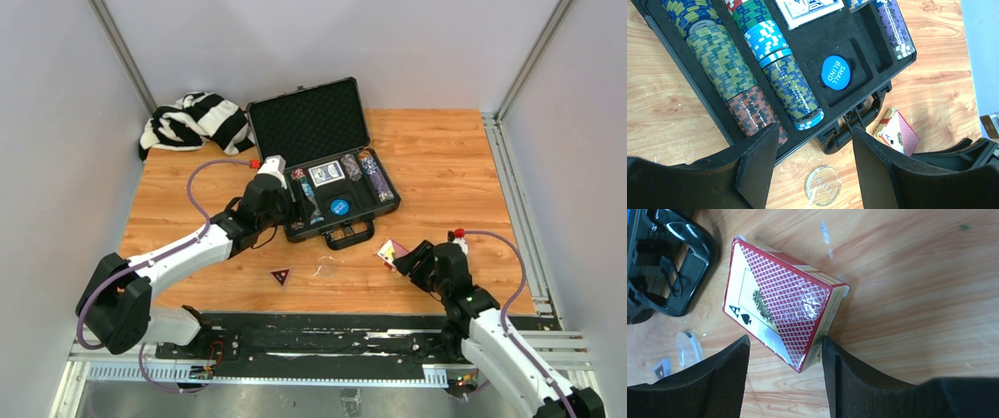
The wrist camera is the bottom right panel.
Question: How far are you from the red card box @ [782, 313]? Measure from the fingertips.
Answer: It's 2.0 cm.

